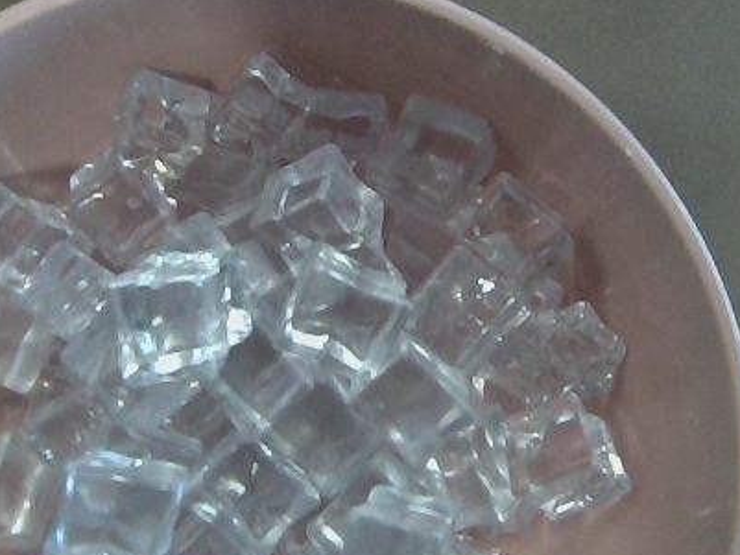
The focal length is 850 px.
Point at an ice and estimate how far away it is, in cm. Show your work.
Position in the image: (120, 504)
Endpoints: (64, 499), (172, 529)
Apparent size = √((172 − 64)² + (529 − 499)²) = 112 px
True size ≈ 2.4 cm
Distance from the camera = focal length × true size ÷ apparent size = 850 × 2.4 ÷ 112 = 18.2 cm
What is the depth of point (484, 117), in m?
0.199
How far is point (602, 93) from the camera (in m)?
0.258
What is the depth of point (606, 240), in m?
0.192
